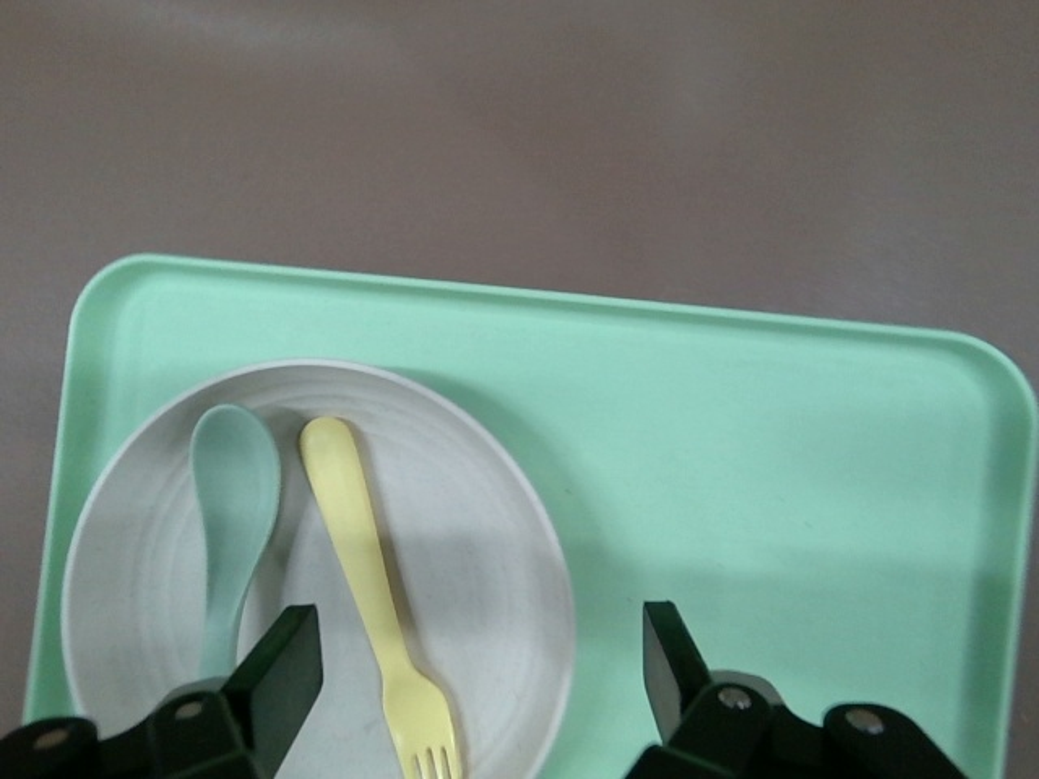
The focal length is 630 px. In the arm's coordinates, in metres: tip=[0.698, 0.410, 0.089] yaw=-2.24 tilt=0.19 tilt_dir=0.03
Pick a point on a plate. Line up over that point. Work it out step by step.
Plate: pixel (474, 552)
Where the gripper would land: (520, 553)
Gap right in the picture: about -0.019 m
Gap up in the picture: about -0.001 m
Picture right, in the arm's axes = (cos(yaw), sin(yaw)) = (cos(-2.24), sin(-2.24)) = (-0.620, -0.784)
Picture up, in the arm's axes = (-sin(yaw), cos(yaw)) = (0.784, -0.620)
Move = gap right * picture right + gap up * picture up = -0.019 * (-0.620, -0.784) + (-0.001) * (0.784, -0.620) = (0.011, 0.016) m
New position = tip + move = (0.698, 0.410) + (0.011, 0.016) = (0.709, 0.426) m
Length of the move = sqrt(0.011^2 + 0.016^2) = 0.019 m
Lined up to begin with (within 0.02 m)? 0.019 < 0.02, so yes
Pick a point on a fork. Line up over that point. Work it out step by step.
Fork: pixel (416, 710)
Where the gripper would land: (520, 553)
Gap right in the picture: about -0.040 m
Gap up in the picture: about -0.060 m
Picture right, in the arm's axes = (cos(yaw), sin(yaw)) = (cos(-2.24), sin(-2.24)) = (-0.620, -0.784)
Picture up, in the arm's axes = (-sin(yaw), cos(yaw)) = (0.784, -0.620)
Move = gap right * picture right + gap up * picture up = -0.040 * (-0.620, -0.784) + (-0.060) * (0.784, -0.620) = (-0.022, 0.069) m
New position = tip + move = (0.698, 0.410) + (-0.022, 0.069) = (0.676, 0.479) m
Length of the move = sqrt((-0.022)^2 + 0.069^2) = 0.072 m
Lined up to begin with (within 0.02 m)? 0.072 >= 0.02, so no
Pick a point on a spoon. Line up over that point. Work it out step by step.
Spoon: pixel (236, 466)
Where the gripper would land: (520, 553)
Gap right in the picture: about -0.106 m
Gap up in the picture: about 0.035 m
Picture right, in the arm's axes = (cos(yaw), sin(yaw)) = (cos(-2.24), sin(-2.24)) = (-0.620, -0.784)
Picture up, in the arm's axes = (-sin(yaw), cos(yaw)) = (0.784, -0.620)
Move = gap right * picture right + gap up * picture up = -0.106 * (-0.620, -0.784) + 0.035 * (0.784, -0.620) = (0.093, 0.061) m
New position = tip + move = (0.698, 0.410) + (0.093, 0.061) = (0.791, 0.471) m
Length of the move = sqrt(0.093^2 + 0.061^2) = 0.111 m
Lined up to begin with (within 0.02 m)? 0.111 >= 0.02, so no
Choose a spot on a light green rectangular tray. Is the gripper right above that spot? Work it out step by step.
Light green rectangular tray: pixel (814, 482)
Where the gripper would land: (520, 553)
Gap right in the picture: about 0.112 m
Gap up in the picture: about 0.026 m
Picture right, in the arm's axes = (cos(yaw), sin(yaw)) = (cos(-2.24), sin(-2.24)) = (-0.620, -0.784)
Picture up, in the arm's axes = (-sin(yaw), cos(yaw)) = (0.784, -0.620)
Move = gap right * picture right + gap up * picture up = 0.112 * (-0.620, -0.784) + 0.026 * (0.784, -0.620) = (-0.049, -0.104) m
New position = tip + move = (0.698, 0.410) + (-0.049, -0.104) = (0.649, 0.306) m
Length of the move = sqrt((-0.049)^2 + (-0.104)^2) = 0.115 m
Lined up (within 0.02 m)? 0.115 >= 0.02, so no
